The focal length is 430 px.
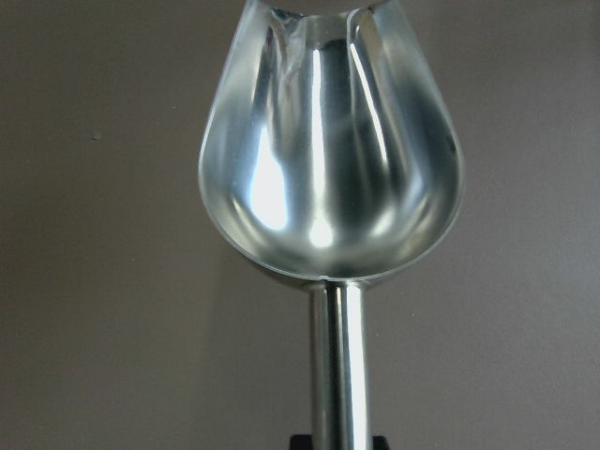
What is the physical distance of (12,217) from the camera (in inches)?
11.84

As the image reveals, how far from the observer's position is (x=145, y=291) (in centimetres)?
29.2

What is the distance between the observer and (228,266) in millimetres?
293

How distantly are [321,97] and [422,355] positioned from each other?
19.0 centimetres

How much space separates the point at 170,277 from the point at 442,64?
0.798ft

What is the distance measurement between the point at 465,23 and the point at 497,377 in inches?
9.71

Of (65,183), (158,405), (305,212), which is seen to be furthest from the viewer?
(65,183)

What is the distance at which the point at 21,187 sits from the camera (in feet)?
0.996

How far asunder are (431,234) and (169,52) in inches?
9.51

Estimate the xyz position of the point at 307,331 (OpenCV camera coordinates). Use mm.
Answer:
(4, 71, 286)

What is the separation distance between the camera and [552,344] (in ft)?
0.928

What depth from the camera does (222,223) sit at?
0.155 m

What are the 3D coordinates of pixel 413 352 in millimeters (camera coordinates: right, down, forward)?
(74, 85, 284)

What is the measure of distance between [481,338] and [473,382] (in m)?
0.028

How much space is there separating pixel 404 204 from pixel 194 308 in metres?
0.177

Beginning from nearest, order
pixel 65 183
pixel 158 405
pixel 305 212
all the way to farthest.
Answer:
pixel 305 212 → pixel 158 405 → pixel 65 183

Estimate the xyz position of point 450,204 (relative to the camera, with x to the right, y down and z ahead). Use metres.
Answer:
(0.070, -0.009, 0.204)

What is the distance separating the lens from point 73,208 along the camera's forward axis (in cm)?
30.1

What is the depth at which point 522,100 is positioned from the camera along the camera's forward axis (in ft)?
1.001

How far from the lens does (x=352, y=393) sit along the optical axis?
0.369 feet

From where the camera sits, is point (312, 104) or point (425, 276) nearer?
point (312, 104)

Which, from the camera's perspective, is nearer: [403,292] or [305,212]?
[305,212]
